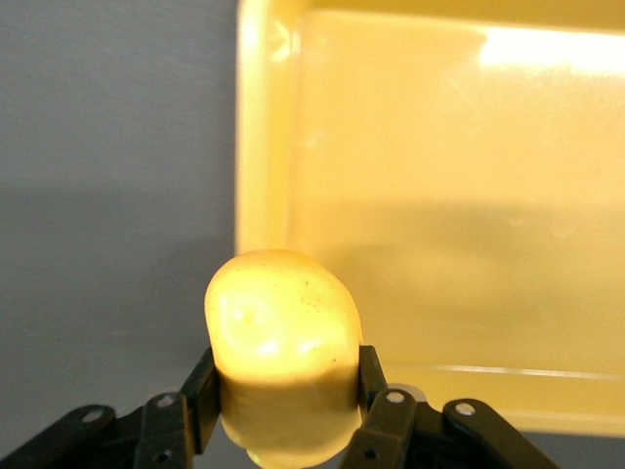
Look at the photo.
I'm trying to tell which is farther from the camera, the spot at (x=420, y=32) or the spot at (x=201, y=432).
the spot at (x=420, y=32)
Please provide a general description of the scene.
A black two-fingered gripper holds a smooth, rounded, yellow object resembling a potato near the bottom of the view. Behind it, a yellow tray rests on a plain grey surface, with bright light reflecting from the tray.
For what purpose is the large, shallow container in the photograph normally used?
Holding or carrying items.
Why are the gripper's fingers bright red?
They are black, not red.
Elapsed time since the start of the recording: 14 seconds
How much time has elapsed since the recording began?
The elapsed time is 14 seconds.
